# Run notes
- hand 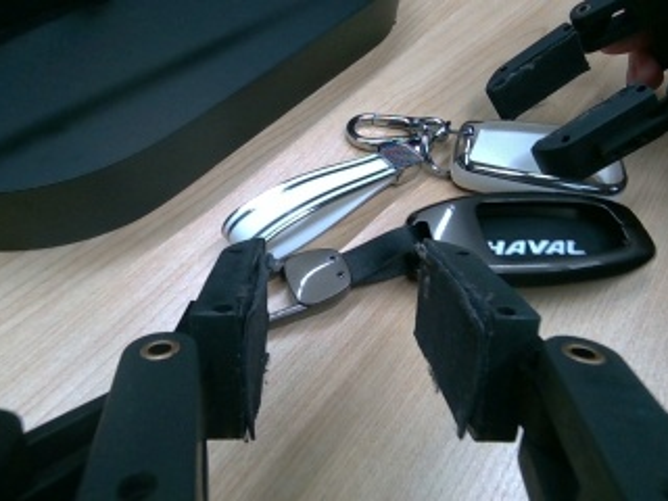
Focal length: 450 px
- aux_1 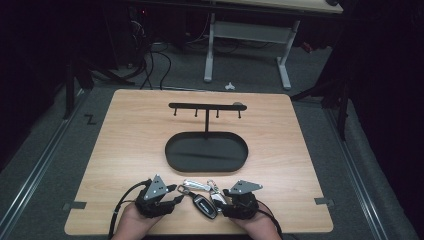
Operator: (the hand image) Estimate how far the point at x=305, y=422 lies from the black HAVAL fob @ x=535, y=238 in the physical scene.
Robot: Approx. 10.3 cm
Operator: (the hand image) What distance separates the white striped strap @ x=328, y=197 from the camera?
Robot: Approx. 16.8 cm
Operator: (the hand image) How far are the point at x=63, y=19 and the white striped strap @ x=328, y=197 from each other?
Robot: Approx. 19.0 cm
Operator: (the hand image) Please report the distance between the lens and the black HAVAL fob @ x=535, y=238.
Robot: Approx. 16.7 cm
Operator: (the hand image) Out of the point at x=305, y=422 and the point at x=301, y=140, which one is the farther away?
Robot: The point at x=301, y=140
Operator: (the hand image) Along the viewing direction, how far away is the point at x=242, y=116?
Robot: Approx. 18.4 cm
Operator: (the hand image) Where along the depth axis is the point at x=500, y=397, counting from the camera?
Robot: Approx. 7.6 cm
